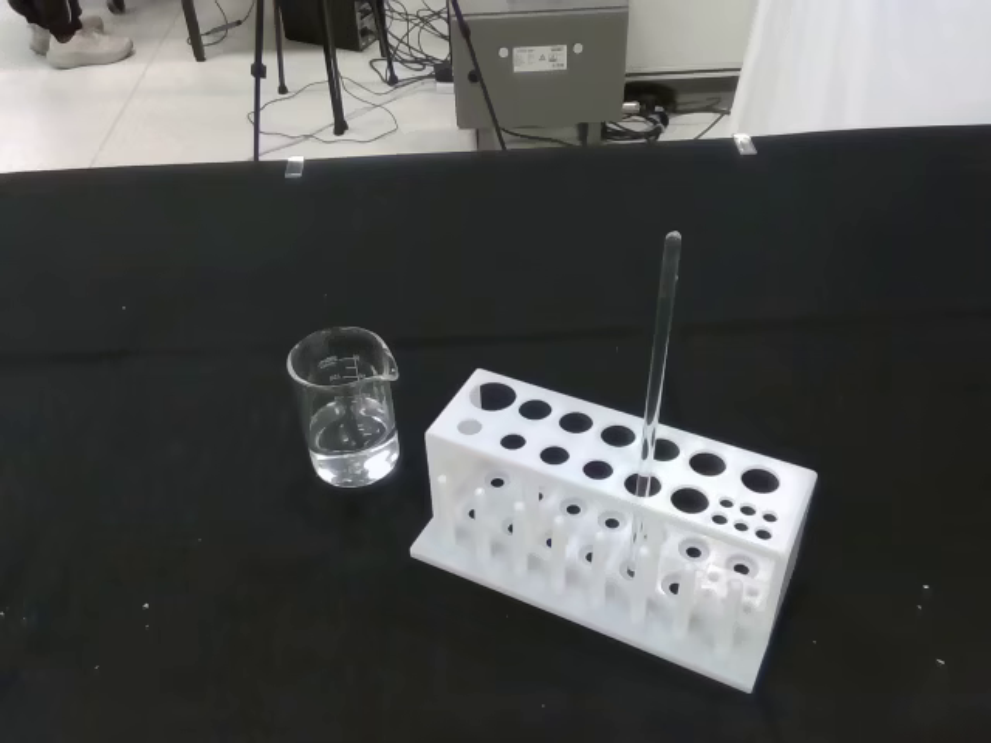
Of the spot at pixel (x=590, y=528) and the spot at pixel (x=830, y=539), the spot at pixel (x=590, y=528) is higher.
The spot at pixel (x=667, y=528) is 7.9 cm above the table.
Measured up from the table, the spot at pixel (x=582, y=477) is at 9.0 cm.
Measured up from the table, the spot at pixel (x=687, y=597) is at 3.4 cm.
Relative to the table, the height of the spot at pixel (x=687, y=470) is 9.0 cm.
